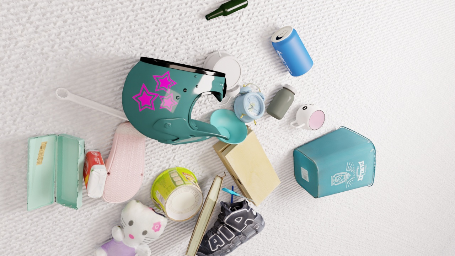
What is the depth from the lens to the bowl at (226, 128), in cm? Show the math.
Opposite edges: (210, 123), (245, 124)
True span across the line of sight ~ 10.4 cm
Span in pixels = sqrt((245 - 210)**2 + (124 - 123)**2) = 35 px
Focal length ~ 330 px
Distance from the camera = focal length * true span / span in pixels = 330 * 10.4 / 35 = 98.1 cm
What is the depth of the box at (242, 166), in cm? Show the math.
Opposite edges: (219, 141), (258, 205)
True span across the line of sight ~ 24.1 cm
Span in pixels = sqrt((258 - 219)**2 + (205 - 141)**2) = 75 px
Distance from the camera = focal length * true span / span in pixels = 330 * 24.1 / 75 = 106.0 cm
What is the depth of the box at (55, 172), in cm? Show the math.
Opposite edges: (65, 134), (65, 206)
True span across the line of sight ~ 17.1 cm
Span in pixels = 206 - 134 = 72 px
Distance from the camera = focal length * true span / span in pixels = 330 * 17.1 / 72 = 78.4 cm
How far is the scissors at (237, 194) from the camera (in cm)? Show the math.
Opposite edges: (223, 187), (253, 202)
True span across the line of sight ~ 10.4 cm
Span in pixels = sqrt((253 - 223)**2 + (202 - 187)**2) = 34 px
Distance from the camera = focal length * true span / span in pixels = 330 * 10.4 / 34 = 100.9 cm
